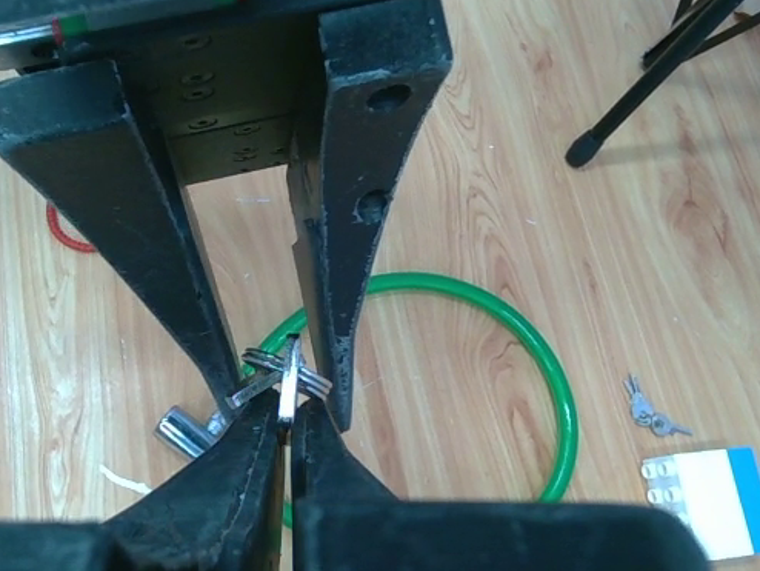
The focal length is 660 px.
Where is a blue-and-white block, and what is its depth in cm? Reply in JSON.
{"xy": [700, 484], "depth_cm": 40.4}
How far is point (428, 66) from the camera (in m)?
0.104
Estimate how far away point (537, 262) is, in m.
0.467
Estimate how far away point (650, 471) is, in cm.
42.5
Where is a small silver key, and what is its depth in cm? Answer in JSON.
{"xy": [660, 424], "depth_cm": 44.3}
